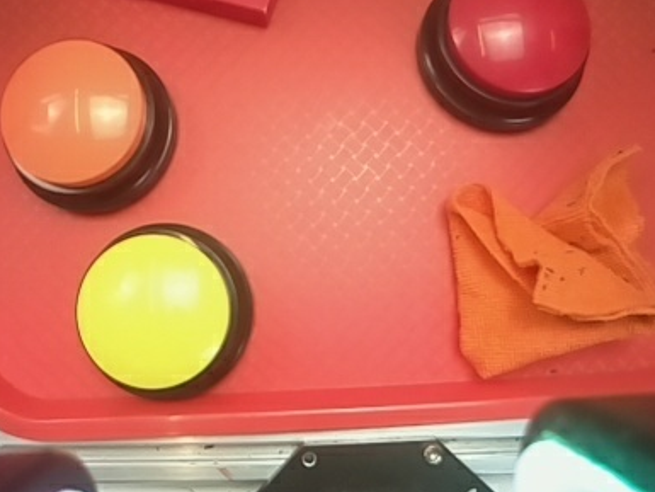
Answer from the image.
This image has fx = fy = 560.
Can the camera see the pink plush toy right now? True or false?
False
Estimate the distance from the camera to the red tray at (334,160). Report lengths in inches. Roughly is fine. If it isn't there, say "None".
12 in
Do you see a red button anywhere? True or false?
True
